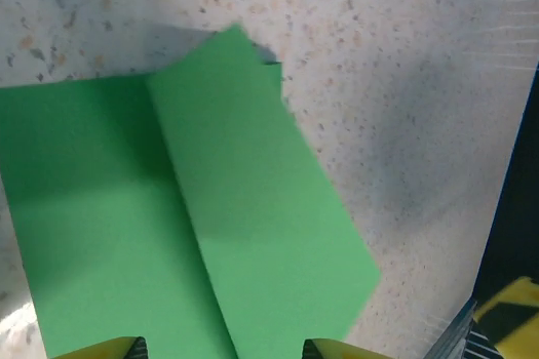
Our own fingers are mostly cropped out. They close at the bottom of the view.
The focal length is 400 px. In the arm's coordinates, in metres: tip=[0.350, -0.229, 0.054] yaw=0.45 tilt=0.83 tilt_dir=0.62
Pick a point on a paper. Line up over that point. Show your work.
Paper: at (117, 267)
Going straight down, the gripper lands at: (122, 291)
Error right in the picture: about -0.001 m
Error up in the picture: about 0.009 m
Picture right, in the arm's axes = (cos(yaw), sin(yaw)) = (cos(0.45), sin(0.45)) = (0.900, 0.435)
Picture up, in the arm's axes = (-sin(yaw), cos(yaw)) = (-0.435, 0.900)
Move = error right * picture right + error up * picture up = -0.001 * (0.900, 0.435) + 0.009 * (-0.435, 0.900) = (-0.005, 0.008) m
Goal = tip + move = (0.350, -0.229) + (-0.005, 0.008) = (0.345, -0.221) m
Distance to move = sqrt((-0.005)^2 + 0.008^2) = 0.009 m
Lined up before moving (within 0.02 m)? 0.009 < 0.02, so yes
